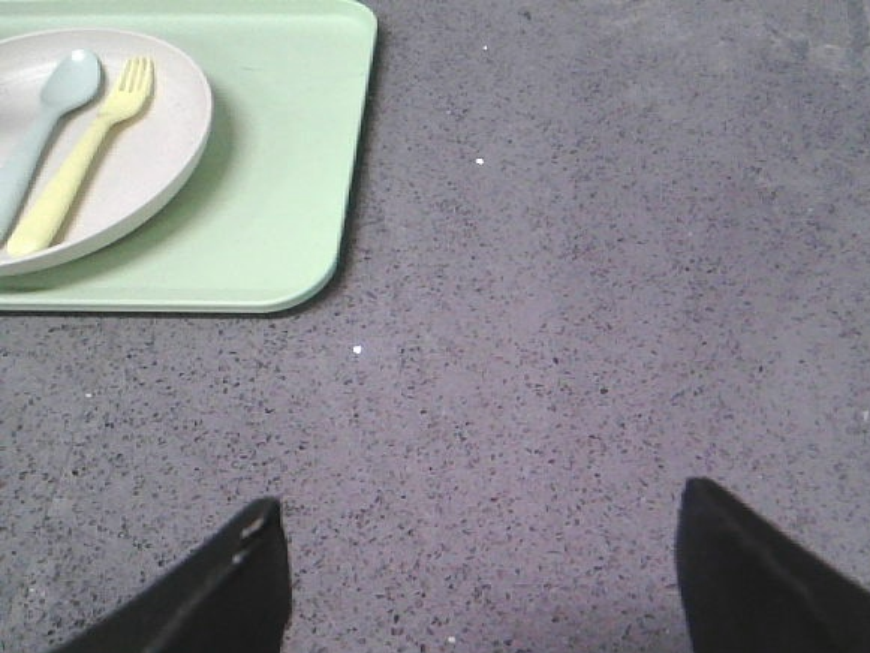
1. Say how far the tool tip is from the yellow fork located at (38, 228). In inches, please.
14.4
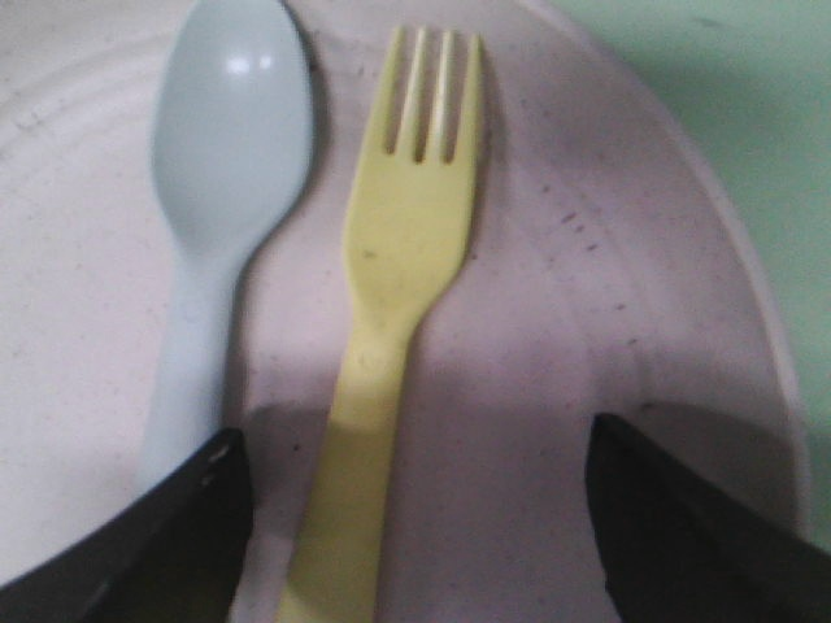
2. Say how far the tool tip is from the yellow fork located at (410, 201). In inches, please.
2.1
